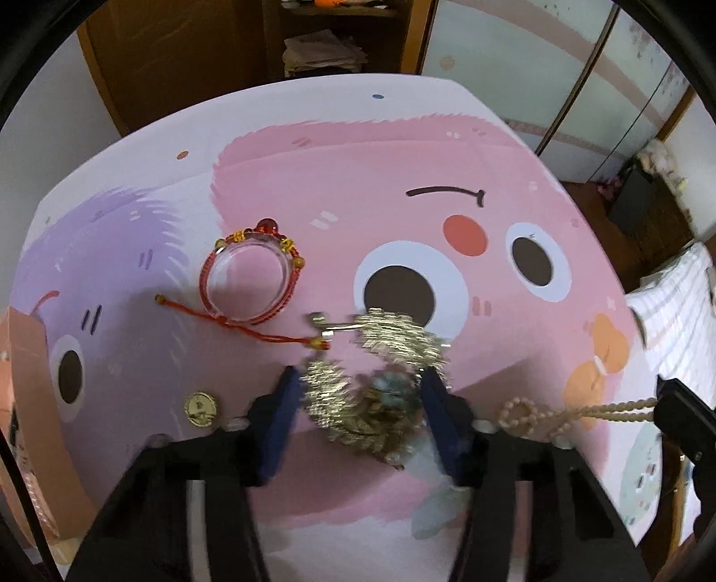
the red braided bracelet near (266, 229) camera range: 0.155 metres
